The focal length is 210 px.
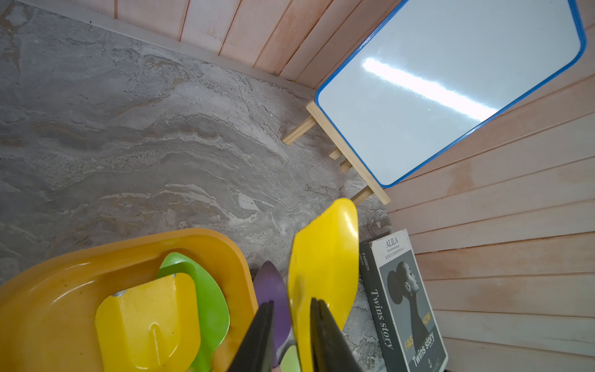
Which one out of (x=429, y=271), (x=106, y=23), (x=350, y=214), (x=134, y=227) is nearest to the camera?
(x=350, y=214)

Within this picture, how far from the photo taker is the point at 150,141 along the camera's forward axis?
236mm

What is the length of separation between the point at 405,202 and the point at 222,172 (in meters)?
0.498

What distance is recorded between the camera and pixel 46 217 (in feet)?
0.560

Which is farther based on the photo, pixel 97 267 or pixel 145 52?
pixel 145 52

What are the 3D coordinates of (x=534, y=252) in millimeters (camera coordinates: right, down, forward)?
(485, 116, 416)

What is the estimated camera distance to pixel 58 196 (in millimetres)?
178

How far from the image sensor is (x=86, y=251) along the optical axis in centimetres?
13.5

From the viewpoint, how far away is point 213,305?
0.688 ft

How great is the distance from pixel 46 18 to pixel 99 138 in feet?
0.411

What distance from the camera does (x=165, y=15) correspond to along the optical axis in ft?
0.923

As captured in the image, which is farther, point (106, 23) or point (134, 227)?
point (106, 23)

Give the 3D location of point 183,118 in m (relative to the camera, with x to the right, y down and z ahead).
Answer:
(-0.139, -0.087, 0.269)

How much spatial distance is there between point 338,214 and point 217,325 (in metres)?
0.185

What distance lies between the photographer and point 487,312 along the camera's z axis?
474 mm

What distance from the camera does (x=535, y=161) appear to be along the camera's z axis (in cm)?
40.4

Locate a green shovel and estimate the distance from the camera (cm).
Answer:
[209, 306], 20.8 cm

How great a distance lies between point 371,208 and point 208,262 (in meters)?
0.400
